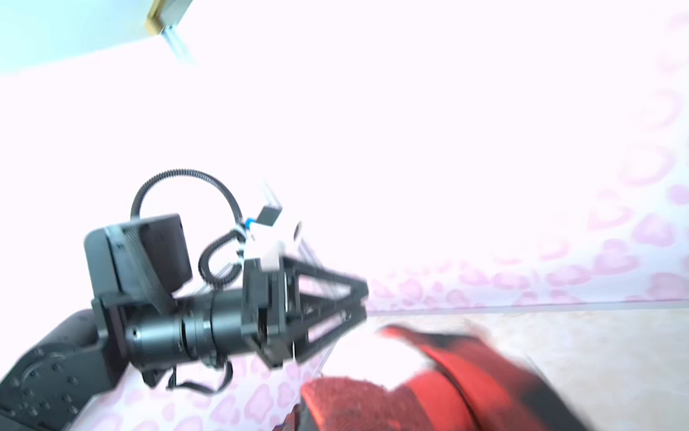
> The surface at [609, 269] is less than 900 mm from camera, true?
yes
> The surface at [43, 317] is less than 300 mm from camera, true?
no
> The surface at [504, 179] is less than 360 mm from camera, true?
no
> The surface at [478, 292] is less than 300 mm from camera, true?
no
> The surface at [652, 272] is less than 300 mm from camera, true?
no
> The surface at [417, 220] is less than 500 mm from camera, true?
no
